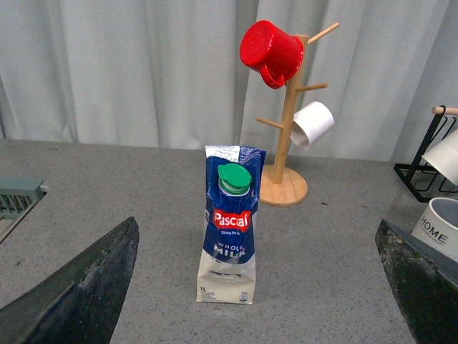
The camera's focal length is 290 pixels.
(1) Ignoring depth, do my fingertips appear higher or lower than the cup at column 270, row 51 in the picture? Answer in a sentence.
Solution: The fingertips are lower in the picture.
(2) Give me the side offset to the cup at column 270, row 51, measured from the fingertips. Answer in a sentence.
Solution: Centering the tool tip on the cup at column 270, row 51 calls for a sideways translation of 47 mm right.
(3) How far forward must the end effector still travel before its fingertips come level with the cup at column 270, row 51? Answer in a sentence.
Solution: Measured along the approach axis, the fingertips are short of the cup at column 270, row 51 by 342 mm.
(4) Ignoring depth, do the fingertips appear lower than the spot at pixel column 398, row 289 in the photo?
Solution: No.
